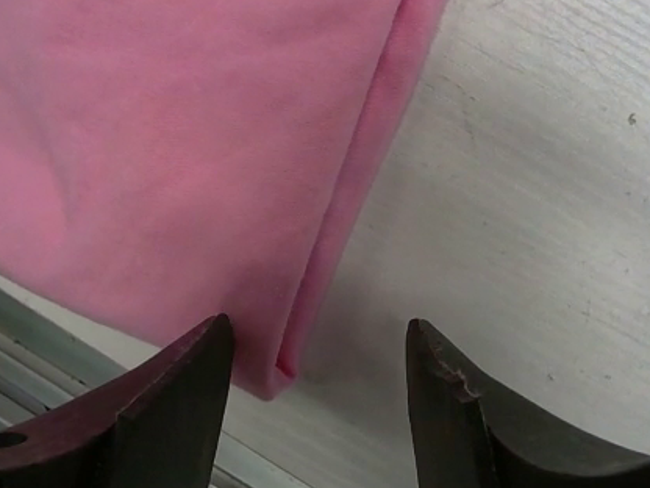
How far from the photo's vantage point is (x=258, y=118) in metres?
0.14

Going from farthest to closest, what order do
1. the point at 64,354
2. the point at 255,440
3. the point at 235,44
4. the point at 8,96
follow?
the point at 64,354
the point at 255,440
the point at 8,96
the point at 235,44

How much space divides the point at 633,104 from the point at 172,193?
0.361 ft

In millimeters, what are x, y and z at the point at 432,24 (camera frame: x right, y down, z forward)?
(25, -51, 142)

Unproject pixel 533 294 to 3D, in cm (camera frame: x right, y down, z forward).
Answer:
(5.3, 1.3, 15.3)

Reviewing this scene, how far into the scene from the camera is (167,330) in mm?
161

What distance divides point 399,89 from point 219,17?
4.4 centimetres

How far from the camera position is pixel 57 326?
0.21 metres

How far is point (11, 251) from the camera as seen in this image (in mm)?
171

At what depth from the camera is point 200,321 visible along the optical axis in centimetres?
15.8

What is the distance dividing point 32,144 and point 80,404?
95 mm

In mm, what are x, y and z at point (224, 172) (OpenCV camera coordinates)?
(-24, -17, 149)

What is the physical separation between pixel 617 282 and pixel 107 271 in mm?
129

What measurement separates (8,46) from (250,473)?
14.4 centimetres

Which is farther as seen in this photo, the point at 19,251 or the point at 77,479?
the point at 19,251

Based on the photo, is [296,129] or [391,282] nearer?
[296,129]

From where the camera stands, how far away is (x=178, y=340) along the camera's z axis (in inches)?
5.10

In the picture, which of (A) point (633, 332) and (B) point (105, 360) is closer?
(A) point (633, 332)

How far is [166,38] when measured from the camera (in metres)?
0.14

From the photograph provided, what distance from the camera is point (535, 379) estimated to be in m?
0.16

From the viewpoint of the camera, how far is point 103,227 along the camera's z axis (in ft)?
0.52

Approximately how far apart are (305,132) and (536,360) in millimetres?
83

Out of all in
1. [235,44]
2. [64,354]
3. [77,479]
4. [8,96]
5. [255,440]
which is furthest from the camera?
[64,354]
